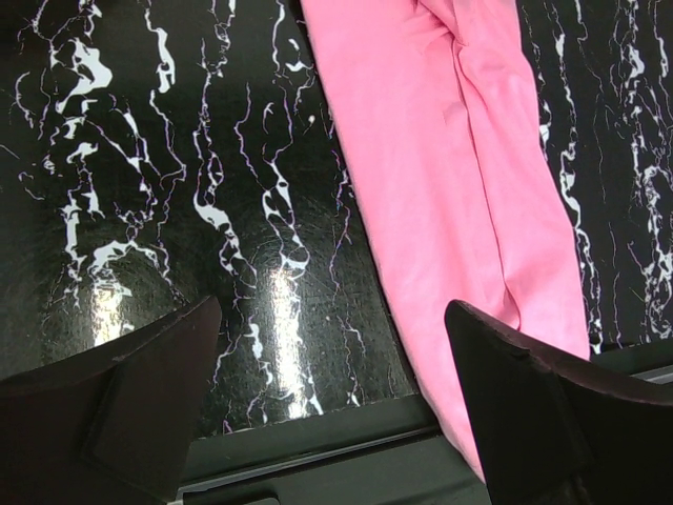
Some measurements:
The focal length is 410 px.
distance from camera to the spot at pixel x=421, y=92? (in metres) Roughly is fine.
0.40
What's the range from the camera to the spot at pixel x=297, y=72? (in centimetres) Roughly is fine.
36
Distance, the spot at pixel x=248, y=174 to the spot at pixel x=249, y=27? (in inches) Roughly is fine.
5
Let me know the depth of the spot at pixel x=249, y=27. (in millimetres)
348
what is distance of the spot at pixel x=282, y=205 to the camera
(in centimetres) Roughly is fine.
35
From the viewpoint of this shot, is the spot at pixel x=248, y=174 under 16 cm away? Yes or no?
no
